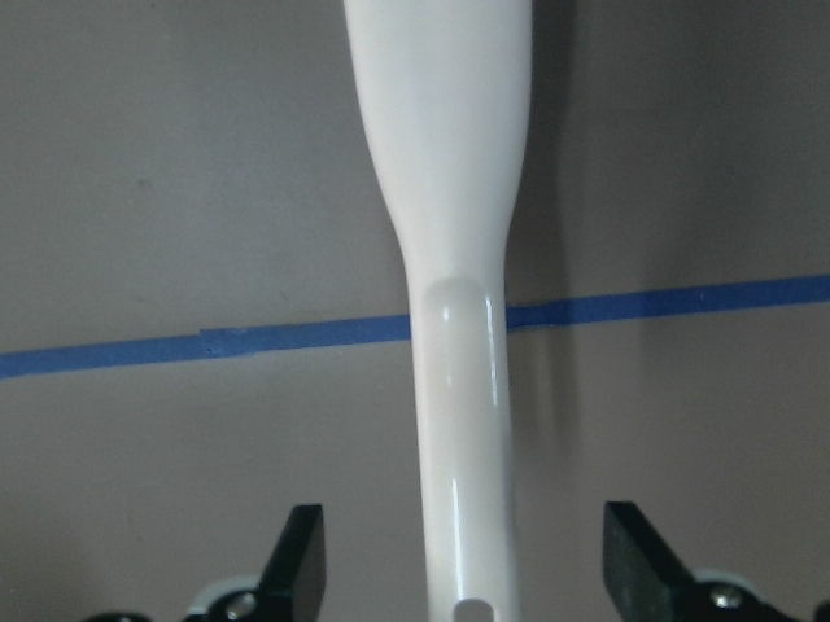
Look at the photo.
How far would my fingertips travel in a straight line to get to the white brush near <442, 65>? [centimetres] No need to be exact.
about 12 cm
